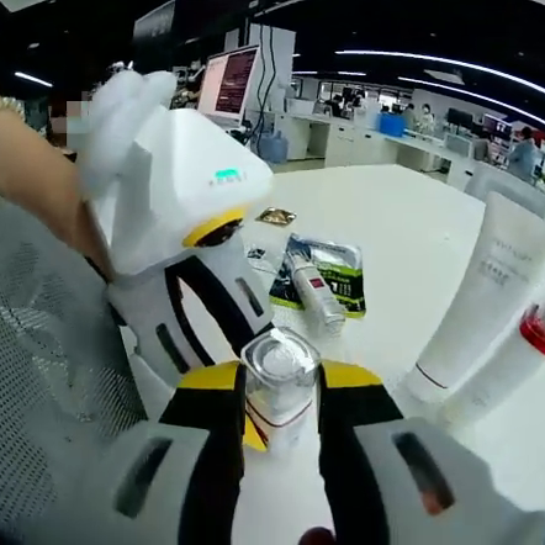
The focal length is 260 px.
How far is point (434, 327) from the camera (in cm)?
26.7
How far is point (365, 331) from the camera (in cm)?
26.5
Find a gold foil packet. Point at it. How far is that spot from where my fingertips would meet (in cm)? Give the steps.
Where the fingertips would meet: at (304, 354), depth ≈ 12.8 cm
Gold foil packet: at (275, 216), depth ≈ 49.1 cm
Ahead = object depth - fingertip depth = 49.1 - 12.8 = 36.3 cm
Right of the fingertips ≈ -2.5 cm
Down from the fingertips ≈ -11.6 cm
Straight-line distance = sqrt(ahead^2 + right^2 + down^2) = sqrt(36.3^2 + (-2.5)^2 + (-11.6)^2) = 38.2 cm
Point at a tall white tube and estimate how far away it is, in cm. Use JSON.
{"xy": [482, 299], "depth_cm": 13.3}
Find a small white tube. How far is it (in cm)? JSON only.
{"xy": [313, 286], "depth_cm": 27.7}
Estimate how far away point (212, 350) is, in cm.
23.0
